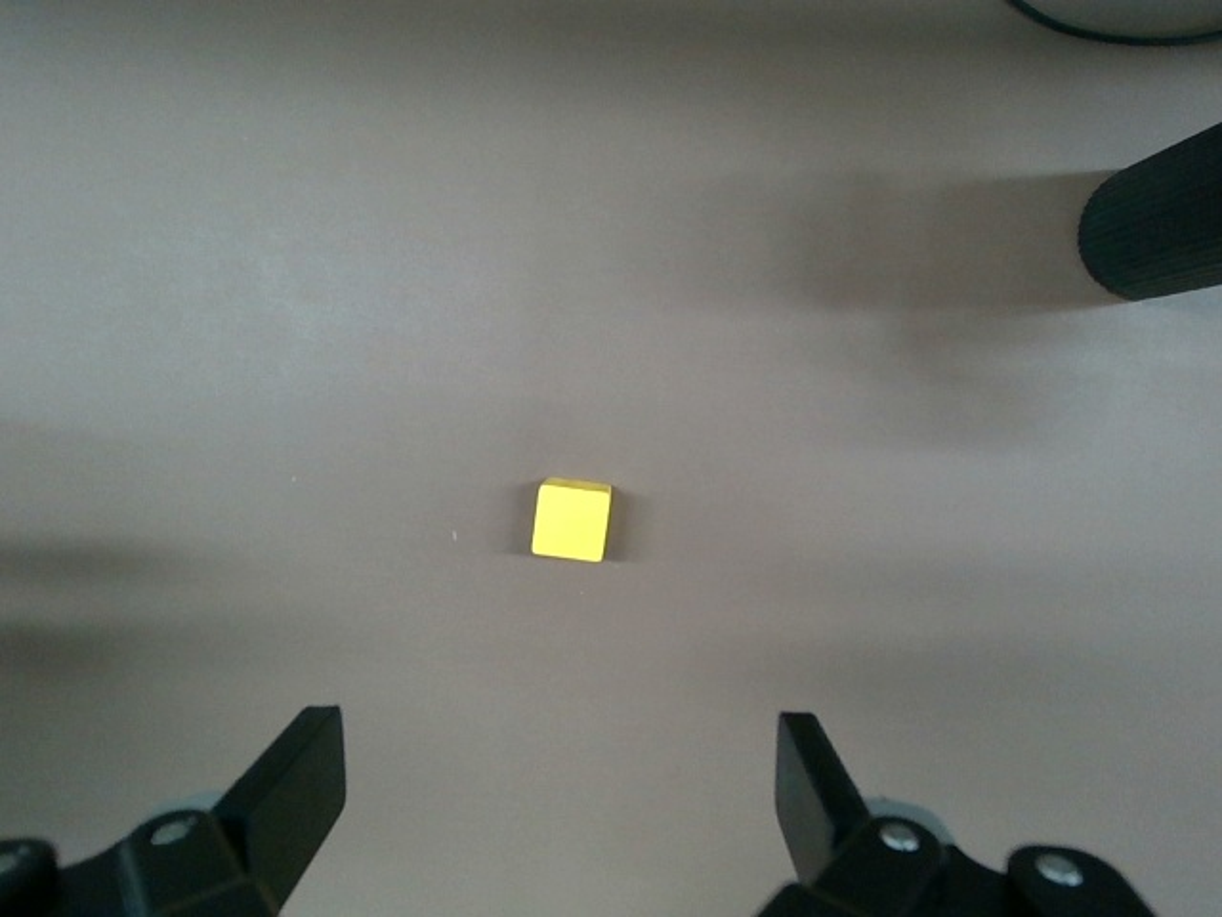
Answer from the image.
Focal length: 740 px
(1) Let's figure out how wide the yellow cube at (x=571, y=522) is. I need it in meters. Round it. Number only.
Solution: 0.05
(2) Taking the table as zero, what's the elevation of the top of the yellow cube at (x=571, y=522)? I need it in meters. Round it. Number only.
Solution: 0.05
